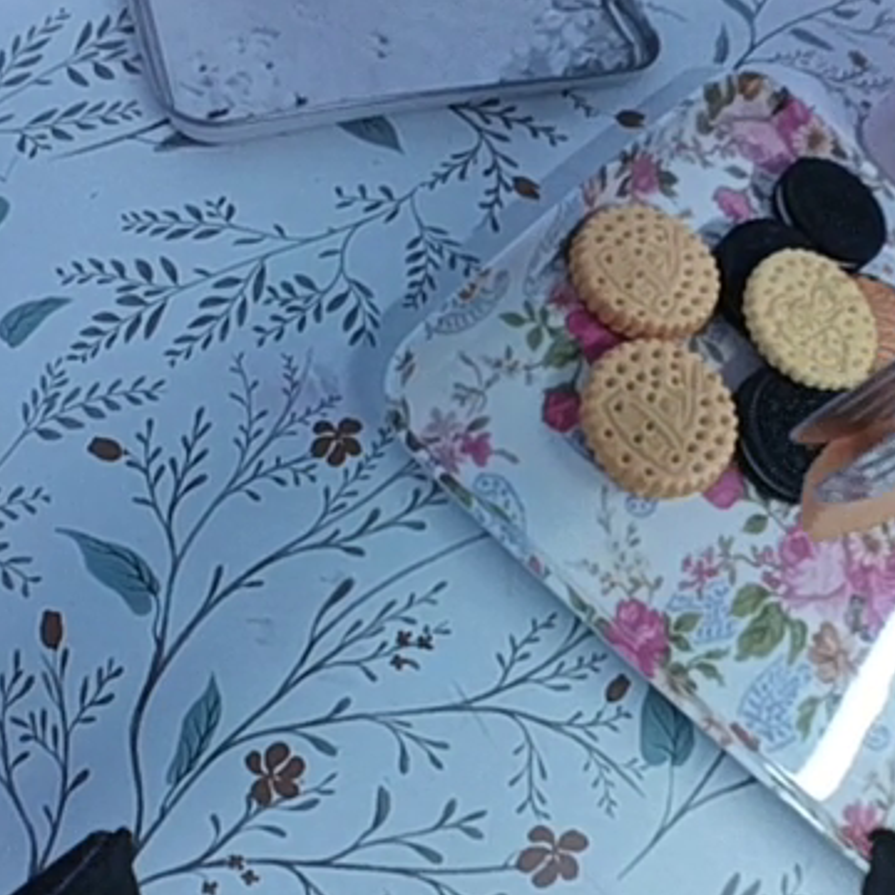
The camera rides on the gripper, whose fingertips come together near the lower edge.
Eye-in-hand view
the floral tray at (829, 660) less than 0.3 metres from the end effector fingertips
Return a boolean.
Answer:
true
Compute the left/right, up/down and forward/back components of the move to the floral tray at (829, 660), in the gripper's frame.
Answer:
right 0.100 metres, down 0.071 metres, forward 0.130 metres
